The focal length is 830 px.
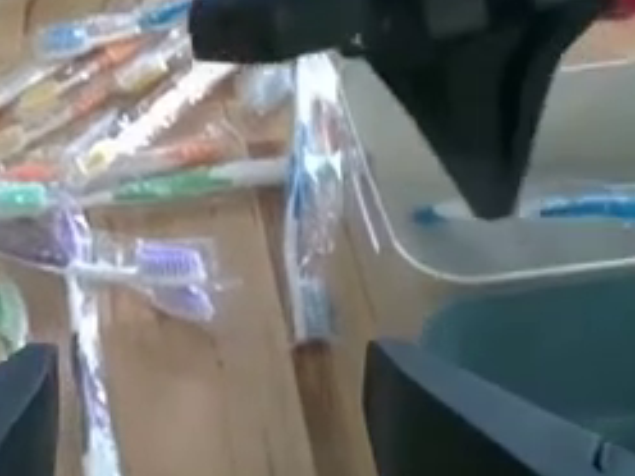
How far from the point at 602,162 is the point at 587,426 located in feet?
0.51

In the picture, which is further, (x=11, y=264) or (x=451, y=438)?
(x=11, y=264)

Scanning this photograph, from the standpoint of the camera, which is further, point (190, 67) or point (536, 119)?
point (190, 67)

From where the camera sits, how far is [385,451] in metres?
0.10

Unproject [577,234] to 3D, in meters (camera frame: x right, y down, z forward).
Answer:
(0.116, -0.002, 0.414)

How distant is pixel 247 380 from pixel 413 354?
0.26 metres

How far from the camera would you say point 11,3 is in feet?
1.77

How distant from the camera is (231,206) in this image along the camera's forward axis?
0.42 meters

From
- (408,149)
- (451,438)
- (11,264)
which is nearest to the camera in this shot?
(451,438)

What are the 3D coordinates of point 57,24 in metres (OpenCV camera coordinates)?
(-0.167, -0.138, 0.512)

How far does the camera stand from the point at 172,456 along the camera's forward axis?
1.074ft

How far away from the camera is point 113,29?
505 mm

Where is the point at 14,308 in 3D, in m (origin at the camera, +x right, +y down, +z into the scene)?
(-0.136, 0.032, 0.357)

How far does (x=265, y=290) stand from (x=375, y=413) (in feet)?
0.93

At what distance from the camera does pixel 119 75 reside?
0.47 metres

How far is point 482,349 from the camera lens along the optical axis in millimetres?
305

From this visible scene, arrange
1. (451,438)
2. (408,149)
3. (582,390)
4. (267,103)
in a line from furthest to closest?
(267,103)
(408,149)
(582,390)
(451,438)

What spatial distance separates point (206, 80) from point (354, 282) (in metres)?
0.16

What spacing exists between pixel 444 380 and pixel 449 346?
20.5cm

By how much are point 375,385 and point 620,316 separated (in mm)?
224

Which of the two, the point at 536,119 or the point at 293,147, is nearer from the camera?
the point at 536,119

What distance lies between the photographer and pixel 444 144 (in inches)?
11.25

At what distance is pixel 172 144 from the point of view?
0.44 meters
